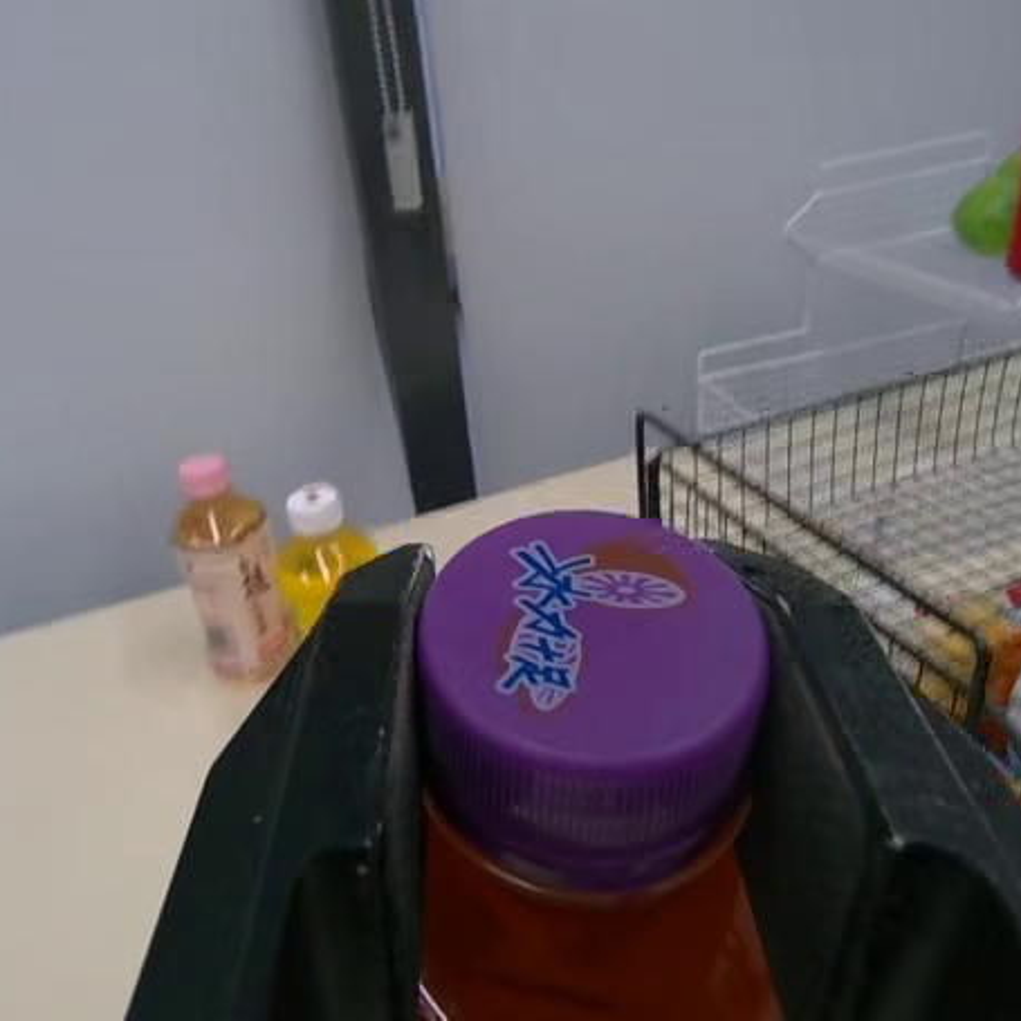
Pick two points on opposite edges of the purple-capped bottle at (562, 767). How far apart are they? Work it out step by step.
True size ≈ 2.6 cm
Opposite edges: (427, 770), (746, 764)
Apparent size = √((746 - 427)² + (770 - 764)²) = 319 px
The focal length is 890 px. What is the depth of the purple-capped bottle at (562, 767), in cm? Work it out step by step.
Distance from the camera = focal length · true size / apparent size = 890 · 2.6 / 319 = 7.3 cm
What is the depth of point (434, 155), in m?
0.68
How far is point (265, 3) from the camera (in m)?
0.63
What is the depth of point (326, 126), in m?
0.67
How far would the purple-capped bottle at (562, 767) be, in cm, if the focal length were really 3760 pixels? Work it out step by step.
Distance from the camera = focal length · true size / apparent size = 3760 · 2.6 / 319 = 30.6 cm
